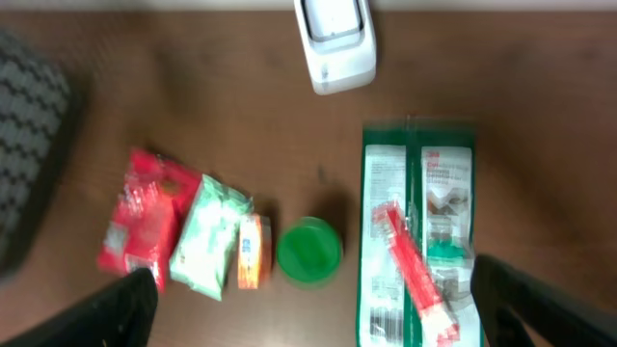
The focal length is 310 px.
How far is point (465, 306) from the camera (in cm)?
34.4
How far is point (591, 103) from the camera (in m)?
0.38
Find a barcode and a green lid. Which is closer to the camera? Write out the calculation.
Barcode: at (387, 318), depth ≈ 35.2 cm
Green lid: at (309, 252), depth ≈ 32.0 cm
Depths: 32.0 < 35.2
Answer: green lid
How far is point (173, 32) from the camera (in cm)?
51.0
